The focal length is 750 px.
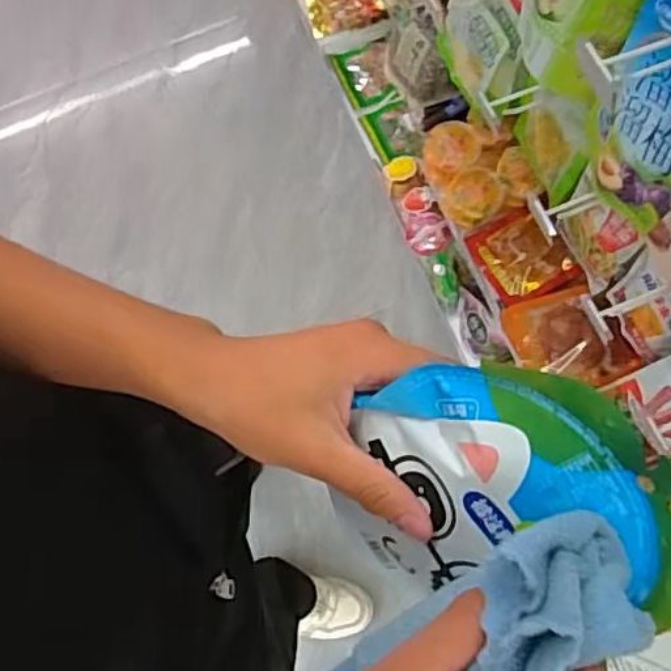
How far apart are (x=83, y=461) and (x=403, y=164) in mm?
1212

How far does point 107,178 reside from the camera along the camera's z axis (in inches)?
73.93

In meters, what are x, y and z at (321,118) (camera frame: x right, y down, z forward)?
(-0.030, -0.488, 1.698)

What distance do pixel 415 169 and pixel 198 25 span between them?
2.532 feet

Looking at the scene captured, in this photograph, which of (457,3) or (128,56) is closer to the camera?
(457,3)

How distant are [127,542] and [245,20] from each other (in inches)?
65.81

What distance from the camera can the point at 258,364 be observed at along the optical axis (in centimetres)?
34.9

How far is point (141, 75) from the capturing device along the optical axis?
1.884 meters

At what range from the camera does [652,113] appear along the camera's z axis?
75.3 cm

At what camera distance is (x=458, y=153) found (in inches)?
48.27

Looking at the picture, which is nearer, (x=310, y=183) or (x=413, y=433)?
(x=413, y=433)

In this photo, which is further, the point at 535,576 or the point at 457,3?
the point at 457,3

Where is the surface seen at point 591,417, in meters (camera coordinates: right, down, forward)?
(0.100, 0.032, 0.286)

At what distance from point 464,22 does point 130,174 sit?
1.064 m

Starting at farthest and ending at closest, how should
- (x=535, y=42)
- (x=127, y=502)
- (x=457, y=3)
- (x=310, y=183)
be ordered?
(x=310, y=183), (x=457, y=3), (x=535, y=42), (x=127, y=502)

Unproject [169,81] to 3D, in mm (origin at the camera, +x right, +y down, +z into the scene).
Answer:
(-404, -623, 1886)

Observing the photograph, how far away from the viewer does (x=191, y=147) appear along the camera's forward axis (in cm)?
184.7

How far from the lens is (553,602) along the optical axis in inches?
10.14

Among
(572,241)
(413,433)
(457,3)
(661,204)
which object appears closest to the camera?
(413,433)

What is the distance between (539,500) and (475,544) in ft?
0.138

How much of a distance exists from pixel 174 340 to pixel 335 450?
3.72 inches

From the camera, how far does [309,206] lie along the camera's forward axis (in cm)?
166.7

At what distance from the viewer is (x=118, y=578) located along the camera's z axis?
0.393 m
